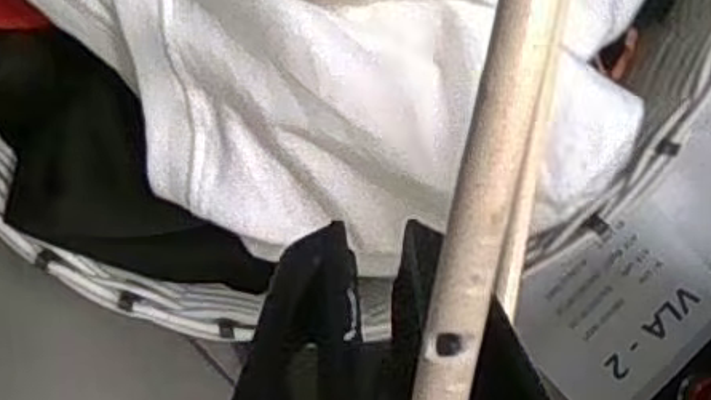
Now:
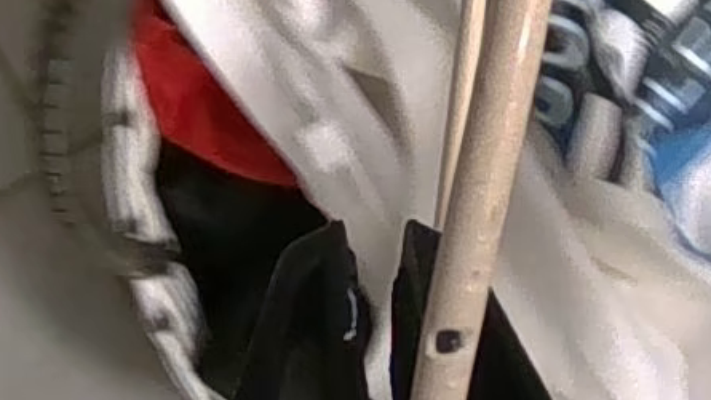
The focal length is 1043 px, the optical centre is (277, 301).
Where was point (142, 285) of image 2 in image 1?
out of view
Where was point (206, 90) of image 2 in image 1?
out of view
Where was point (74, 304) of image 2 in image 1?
hidden
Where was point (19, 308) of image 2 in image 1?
out of view
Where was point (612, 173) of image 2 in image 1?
out of view
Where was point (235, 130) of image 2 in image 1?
out of view
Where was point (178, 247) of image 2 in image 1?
out of view
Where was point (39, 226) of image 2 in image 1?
out of view
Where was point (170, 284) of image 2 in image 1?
out of view
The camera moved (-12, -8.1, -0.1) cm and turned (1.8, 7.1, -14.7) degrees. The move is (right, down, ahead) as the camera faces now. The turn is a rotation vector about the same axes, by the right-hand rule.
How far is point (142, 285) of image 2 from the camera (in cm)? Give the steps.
Same point in image 1: out of view, so can't triangulate
Depth ≈ 41.2 cm
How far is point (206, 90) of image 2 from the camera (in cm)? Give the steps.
Same point in image 1: out of view, so can't triangulate
Depth ≈ 40.2 cm
